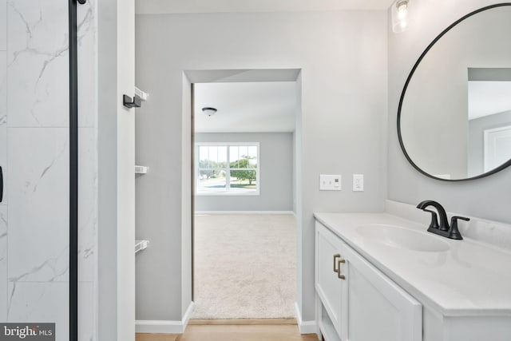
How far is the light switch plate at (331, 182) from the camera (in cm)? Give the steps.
Endpoints: (319, 182), (341, 182)
Physical span ~ 18.1 cm
Span in pixels = 341 - 319 = 22 px
Focal length ~ 230 px
Depth = focal length * physical span / span in pixels = 230 * 18.1 / 22 = 189.2 cm
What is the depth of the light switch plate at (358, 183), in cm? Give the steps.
Endpoints: (358, 173), (358, 191)
Physical span ~ 14.2 cm
Span in pixels = 191 - 173 = 18 px
Depth = focal length * physical span / span in pixels = 230 * 14.2 / 18 = 181.4 cm
